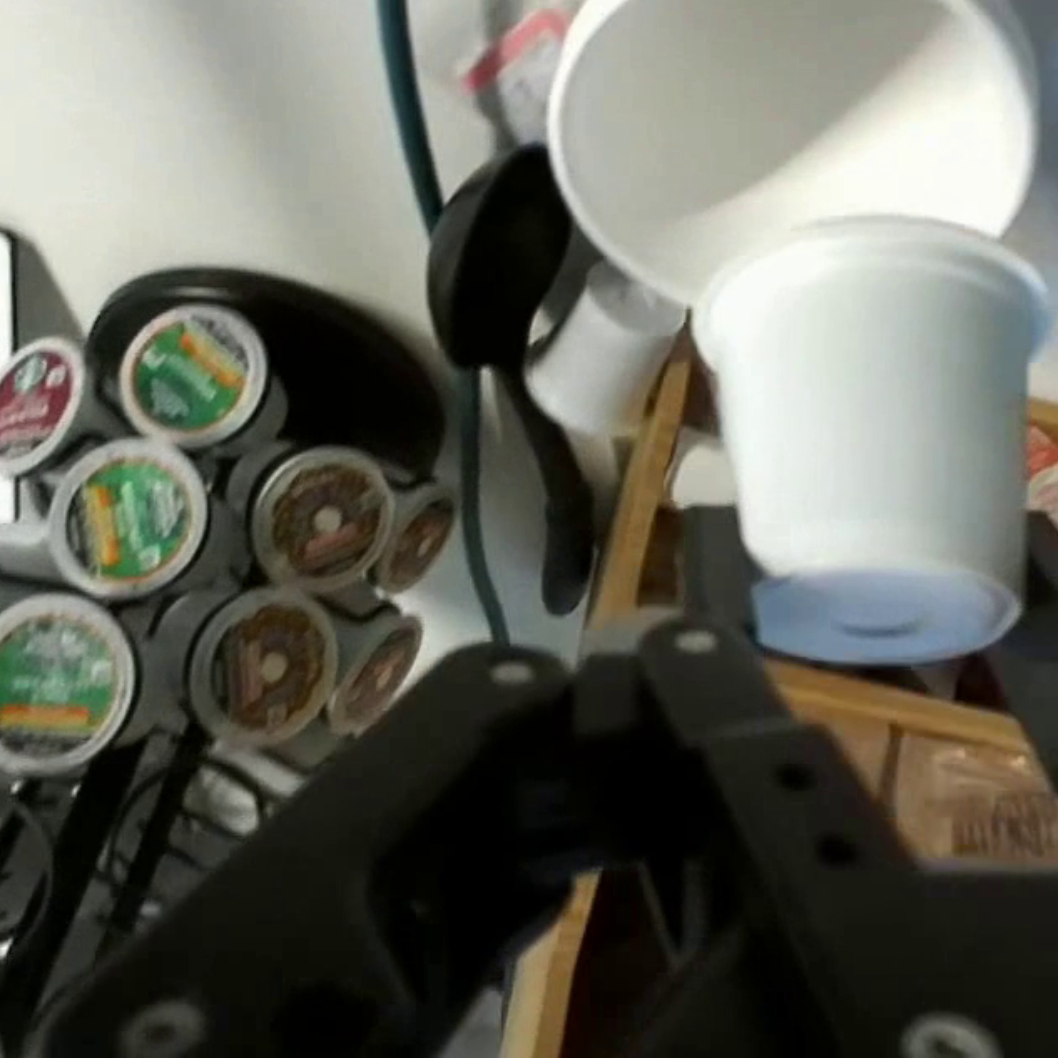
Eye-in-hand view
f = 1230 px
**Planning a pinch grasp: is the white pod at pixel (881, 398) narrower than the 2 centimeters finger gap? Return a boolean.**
false

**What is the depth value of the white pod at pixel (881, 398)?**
~0.153 meters

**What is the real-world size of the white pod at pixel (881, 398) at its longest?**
~0.059 meters

